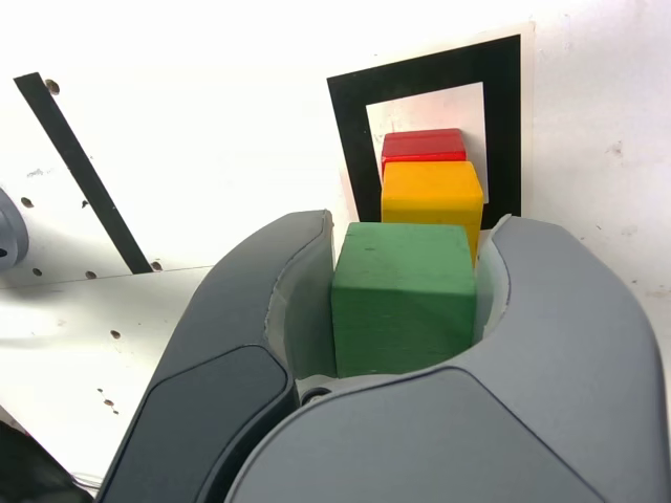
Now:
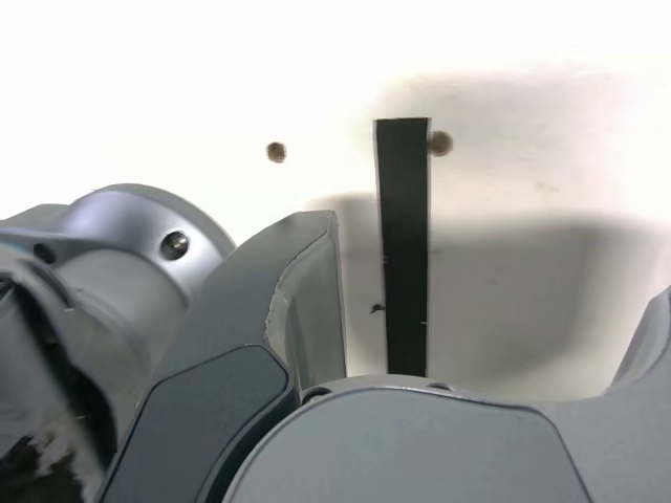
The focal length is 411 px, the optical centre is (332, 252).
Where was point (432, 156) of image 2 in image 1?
[53, 95]
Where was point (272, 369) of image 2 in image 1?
on the gripper
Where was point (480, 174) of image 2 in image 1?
[83, 101]
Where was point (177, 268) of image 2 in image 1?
out of view
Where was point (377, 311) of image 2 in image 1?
[86, 205]
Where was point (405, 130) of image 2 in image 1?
[30, 81]
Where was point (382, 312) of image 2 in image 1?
[89, 205]
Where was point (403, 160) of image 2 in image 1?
[41, 101]
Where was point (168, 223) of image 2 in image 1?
out of view
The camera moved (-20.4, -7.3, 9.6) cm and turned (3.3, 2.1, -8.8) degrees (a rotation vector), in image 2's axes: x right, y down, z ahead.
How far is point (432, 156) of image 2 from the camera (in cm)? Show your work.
In image 1: (53, 95)
Lens distortion: small
Corrected for the turn = (53, 95) rotated by (-3.3, -2.1, 8.8) degrees = (63, 76)
Parallax in x = 63 − 432 = -369 px
Pixels from centre = 63 − 332 = -269 px
Depth = (focal length × move right − pixels from centre × move ahead) / parallax = (411 × (-20.4) − (-269) × 9.6) / (-369) = (-8384.4 − (-2582.4)) / (-369) = -5802 / (-369) = 15.7 cm
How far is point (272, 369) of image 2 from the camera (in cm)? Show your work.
In image 1: it moves with the camera, so can't triangulate
Depth by eye ≈ 7.0 cm
